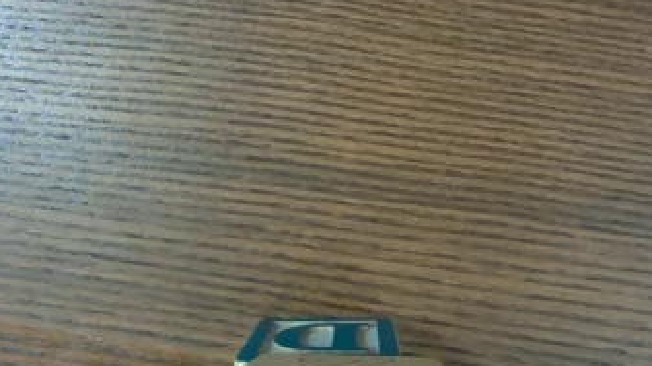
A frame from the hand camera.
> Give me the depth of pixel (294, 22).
About 0.138 m.
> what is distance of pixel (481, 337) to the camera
About 0.138 m.
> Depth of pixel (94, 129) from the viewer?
About 0.142 m.
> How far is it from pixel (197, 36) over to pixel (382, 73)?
About 0.042 m.
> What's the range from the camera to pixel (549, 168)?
About 0.136 m.
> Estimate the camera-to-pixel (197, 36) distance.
About 0.140 m.
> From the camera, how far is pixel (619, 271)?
About 0.135 m.
